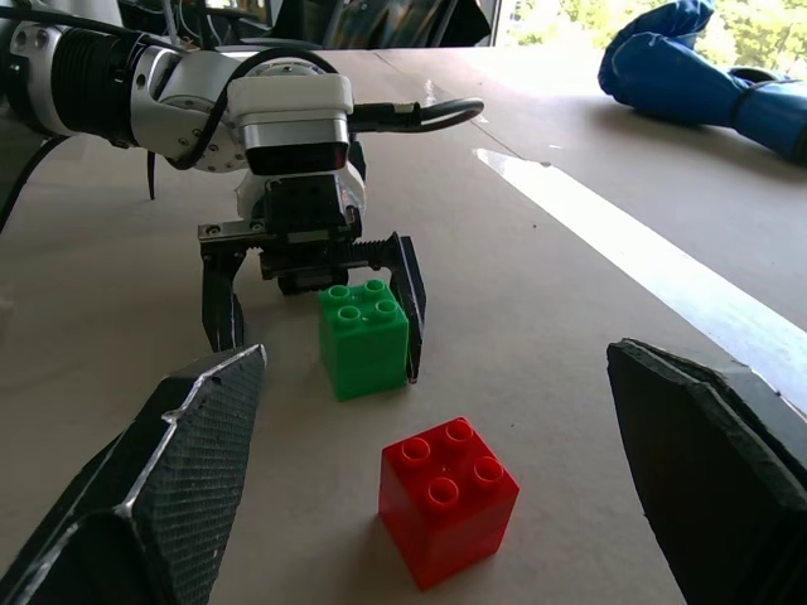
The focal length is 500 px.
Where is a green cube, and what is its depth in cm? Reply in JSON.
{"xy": [362, 320], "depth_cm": 20.3}
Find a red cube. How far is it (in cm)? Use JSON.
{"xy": [447, 497], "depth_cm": 14.3}
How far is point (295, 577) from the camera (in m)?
0.153
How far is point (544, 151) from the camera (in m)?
0.454
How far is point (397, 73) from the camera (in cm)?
66.0
